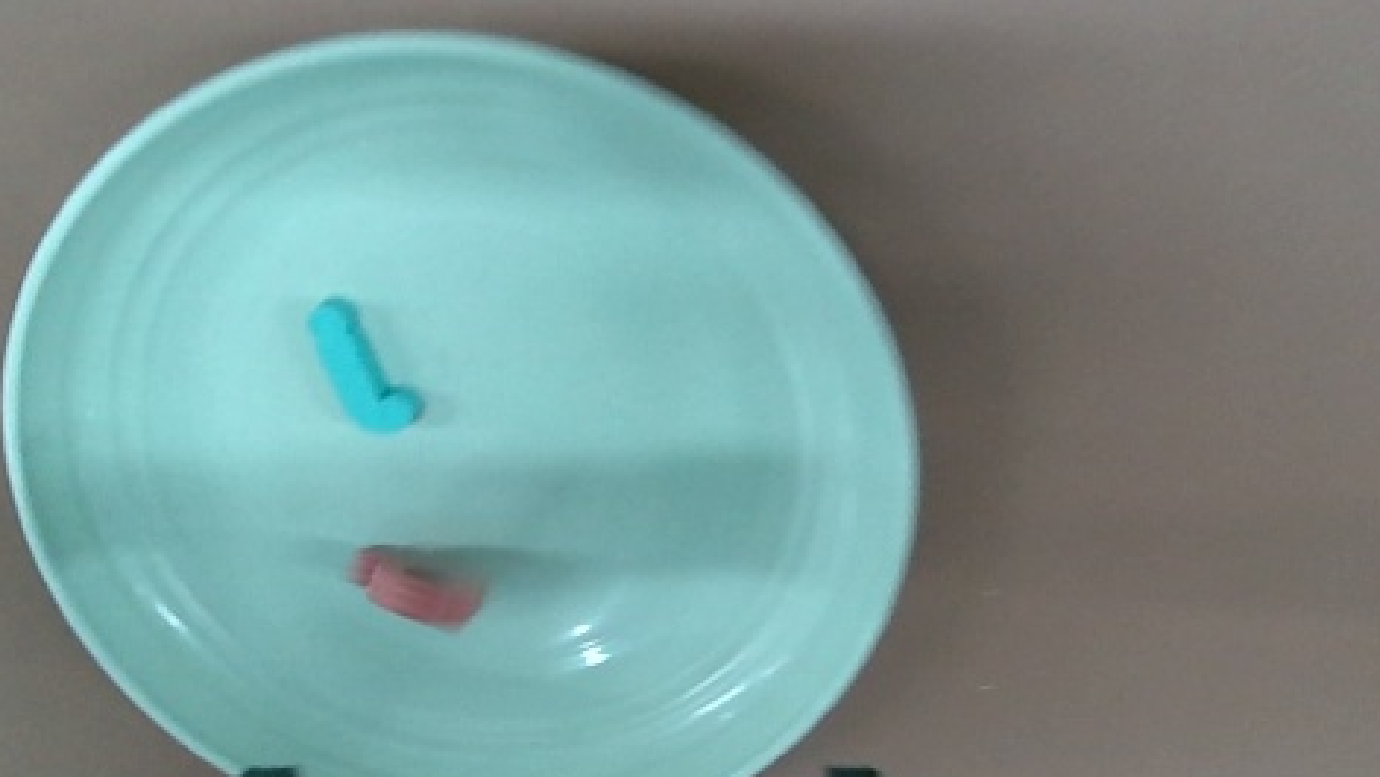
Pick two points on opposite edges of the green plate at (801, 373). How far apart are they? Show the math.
Physical size ≈ 19.4 cm
Edges: (42, 237), (873, 640)
Apparent size = √((873 - 42)² + (640 - 237)²) = 924 px
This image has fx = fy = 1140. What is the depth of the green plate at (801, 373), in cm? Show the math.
Depth = focal length × physical size / apparent size = 1140 × 19.4 / 924 = 23.9 cm
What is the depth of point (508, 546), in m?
0.272
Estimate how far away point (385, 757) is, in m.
0.288
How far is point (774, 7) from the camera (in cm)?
22.7
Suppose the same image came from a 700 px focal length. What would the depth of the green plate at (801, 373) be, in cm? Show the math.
Depth = focal length × physical size / apparent size = 700 × 19.4 / 924 = 14.7 cm
